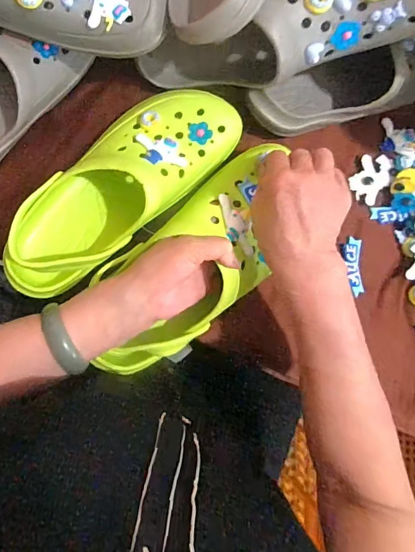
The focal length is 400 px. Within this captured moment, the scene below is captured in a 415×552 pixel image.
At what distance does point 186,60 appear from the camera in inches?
17.01

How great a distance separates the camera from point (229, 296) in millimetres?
397

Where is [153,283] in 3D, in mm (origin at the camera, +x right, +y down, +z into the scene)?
(-48, 5, 347)

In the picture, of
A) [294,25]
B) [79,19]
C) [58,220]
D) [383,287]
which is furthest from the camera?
[383,287]

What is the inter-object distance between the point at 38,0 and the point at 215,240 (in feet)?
0.852

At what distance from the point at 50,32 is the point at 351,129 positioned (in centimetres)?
36.6

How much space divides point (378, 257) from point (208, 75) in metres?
0.289

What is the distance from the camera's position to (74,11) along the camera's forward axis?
0.304 m

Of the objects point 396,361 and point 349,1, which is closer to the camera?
point 349,1

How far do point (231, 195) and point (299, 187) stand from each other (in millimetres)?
87

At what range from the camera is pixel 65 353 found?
35.2 cm

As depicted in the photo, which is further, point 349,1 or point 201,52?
point 201,52

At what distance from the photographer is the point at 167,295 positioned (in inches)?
14.09

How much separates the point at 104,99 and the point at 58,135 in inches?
2.82

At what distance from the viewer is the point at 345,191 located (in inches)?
13.84

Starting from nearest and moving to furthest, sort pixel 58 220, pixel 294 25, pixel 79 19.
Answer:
pixel 79 19, pixel 294 25, pixel 58 220

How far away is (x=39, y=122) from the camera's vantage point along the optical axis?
16.40 inches

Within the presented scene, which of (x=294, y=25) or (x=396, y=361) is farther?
(x=396, y=361)

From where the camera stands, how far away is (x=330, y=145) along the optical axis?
49.3 cm

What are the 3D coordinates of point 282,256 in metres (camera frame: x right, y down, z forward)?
(0.058, -0.019, 0.348)

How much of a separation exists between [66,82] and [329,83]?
0.309 m

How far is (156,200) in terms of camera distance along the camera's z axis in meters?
0.367

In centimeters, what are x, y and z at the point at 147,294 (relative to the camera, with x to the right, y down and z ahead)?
(-5.3, 1.4, 34.9)
